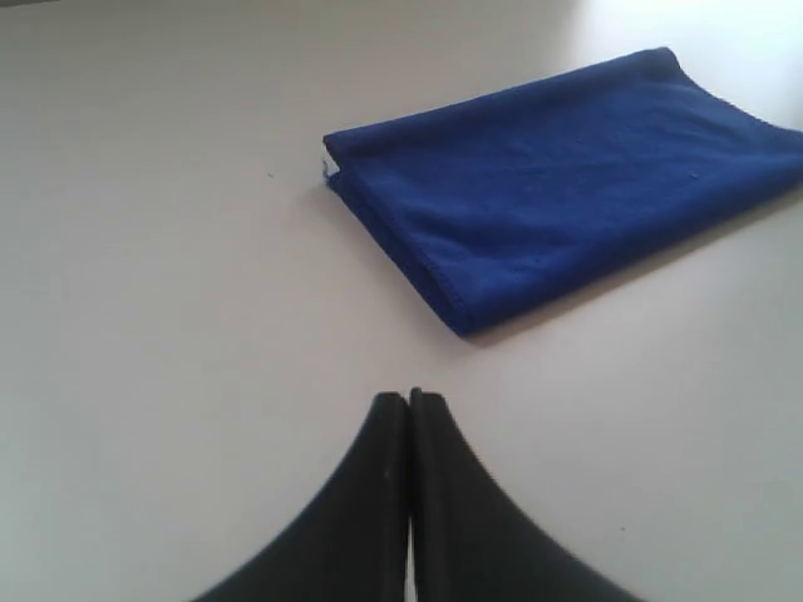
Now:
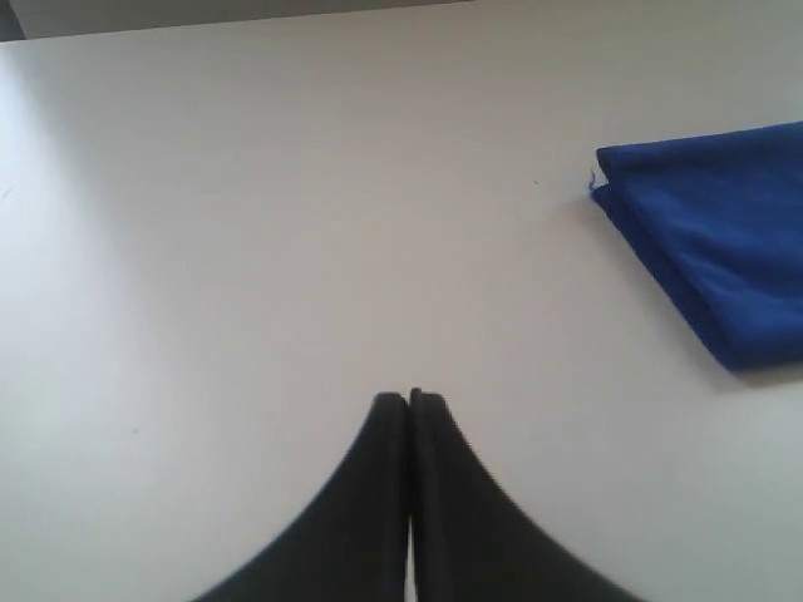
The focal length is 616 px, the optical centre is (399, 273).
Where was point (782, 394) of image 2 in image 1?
[508, 349]
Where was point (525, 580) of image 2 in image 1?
on the gripper
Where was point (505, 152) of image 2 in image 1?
[236, 147]
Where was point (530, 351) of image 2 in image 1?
[277, 360]
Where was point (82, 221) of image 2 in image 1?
out of view
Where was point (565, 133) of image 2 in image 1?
[297, 121]
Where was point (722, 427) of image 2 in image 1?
[460, 393]
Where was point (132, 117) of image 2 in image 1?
out of view
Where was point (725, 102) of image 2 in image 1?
[441, 76]
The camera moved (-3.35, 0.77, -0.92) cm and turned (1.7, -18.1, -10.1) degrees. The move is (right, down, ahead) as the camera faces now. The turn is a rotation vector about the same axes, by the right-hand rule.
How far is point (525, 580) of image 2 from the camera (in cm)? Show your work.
In image 1: it moves with the camera, so can't triangulate
Depth by eye: about 6.2 cm
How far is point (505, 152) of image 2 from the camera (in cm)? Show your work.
In image 1: (236, 147)
Lens distortion: small
Without the rotation = (236, 147) rotated by (-1.7, 18.1, 10.1) degrees = (456, 160)
Disparity in x = 456 - 505 = -49 px
Pixels from centre = 456 - 399 = 57 px
Depth = (focal length * move right - pixels from centre * move ahead) / disparity = (616 * (-3.35) - 57 * (-0.92)) / (-49) = (-2063.6 - (-52.44)) / (-49) = -2011.16 / (-49) = 41.0 cm
